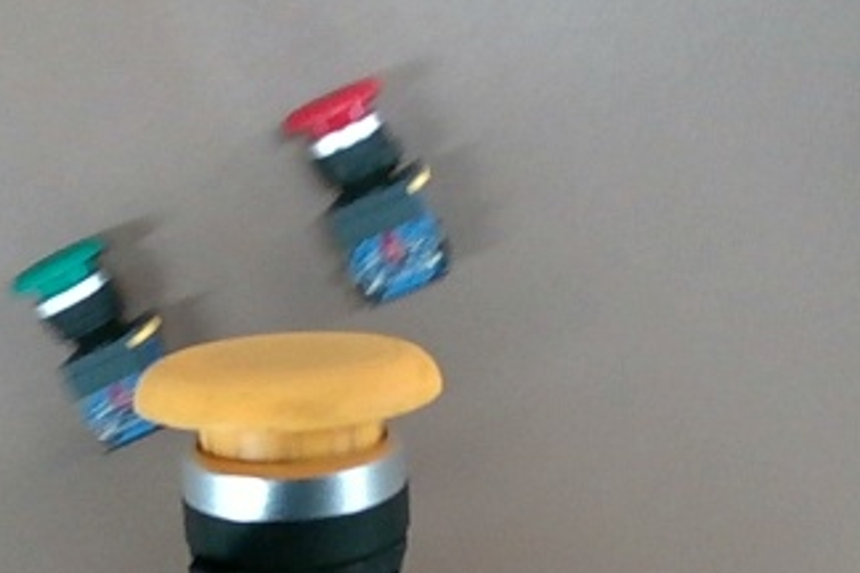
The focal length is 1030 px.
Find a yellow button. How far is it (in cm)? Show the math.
Position in the image: (266, 399)
Opposite edges: (136, 396), (436, 396)
Size in the image = 436 - 136 = 300 px
Actual size ≈ 3.8 cm
Distance = focal length × actual size / size in the image = 1030 × 3.8 / 300 = 13.0 cm
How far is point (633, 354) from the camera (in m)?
0.417
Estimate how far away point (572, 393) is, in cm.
42.3
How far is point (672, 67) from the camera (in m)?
0.385
